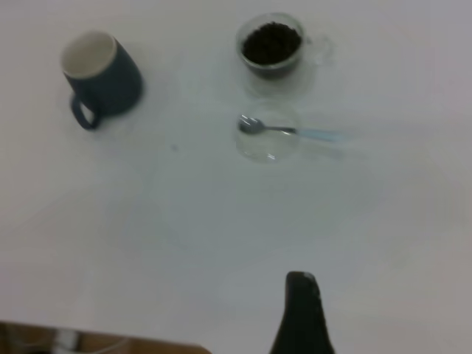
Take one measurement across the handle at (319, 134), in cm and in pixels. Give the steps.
True size ~ 5.4 cm
Endpoints: (297, 131), (341, 138)
Size in pixels = sqrt((341 - 297)**2 + (138 - 131)**2) = 45 px
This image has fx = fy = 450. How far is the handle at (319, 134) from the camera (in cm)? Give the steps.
Depth = focal length * true size / size in pixels = 450 * 5.4 / 45 = 54.0 cm
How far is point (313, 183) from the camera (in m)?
0.53
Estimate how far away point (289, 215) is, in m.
0.52
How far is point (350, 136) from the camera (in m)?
0.55
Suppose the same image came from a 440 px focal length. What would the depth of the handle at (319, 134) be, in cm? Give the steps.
Depth = focal length * true size / size in pixels = 440 * 5.4 / 45 = 52.8 cm
